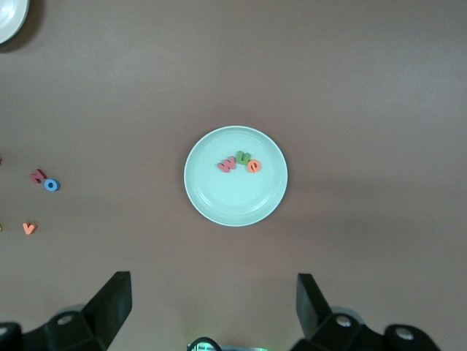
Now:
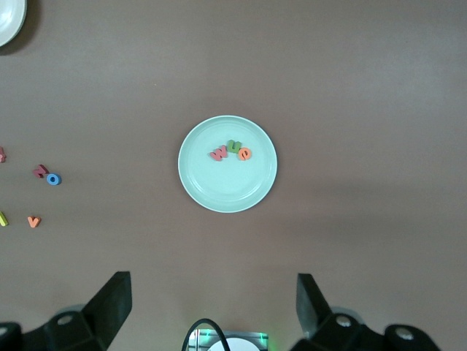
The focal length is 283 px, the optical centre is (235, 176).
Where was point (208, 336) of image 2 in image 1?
[206, 349]
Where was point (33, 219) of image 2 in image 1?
[28, 225]
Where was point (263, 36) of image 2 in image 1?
[279, 45]
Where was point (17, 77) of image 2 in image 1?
[17, 77]
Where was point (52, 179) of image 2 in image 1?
[50, 185]
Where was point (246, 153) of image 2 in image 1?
[255, 165]
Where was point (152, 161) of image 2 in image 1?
[156, 169]
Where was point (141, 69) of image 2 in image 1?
[149, 73]
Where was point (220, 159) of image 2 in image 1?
[227, 170]
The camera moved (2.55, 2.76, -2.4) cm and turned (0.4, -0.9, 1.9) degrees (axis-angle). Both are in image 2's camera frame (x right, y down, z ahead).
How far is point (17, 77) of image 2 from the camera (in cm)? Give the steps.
Match in image 1: (17, 77)
Lens distortion: small
With the camera's turn undone = (17, 77) rotated by (-0.4, 0.9, -1.9) degrees = (21, 87)
Disparity in y = 87 − 77 = 10 px
Pixels from centre = 87 − 176 = -89 px
Depth = (focal length × move down − pixels from centre × move ahead) / disparity = (283 × 2.76 − (-89) × (-2.4)) / 10 = (781.08 − 213.6) / 10 = 567.48 / 10 = 56.7 cm
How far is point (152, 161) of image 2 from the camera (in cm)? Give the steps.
Match in image 1: (156, 169)
Lens distortion: small
With the camera's turn undone = (156, 169) rotated by (-0.4, 0.9, -1.9) degrees = (161, 174)
Disparity in y = 174 − 161 = 13 px
Pixels from centre = 174 − 176 = -2 px
Depth = (focal length × move down − pixels from centre × move ahead) / disparity = (283 × 2.76 − (-2) × (-2.4)) / 13 = (781.08 − 4.8) / 13 = 776.28 / 13 = 59.7 cm
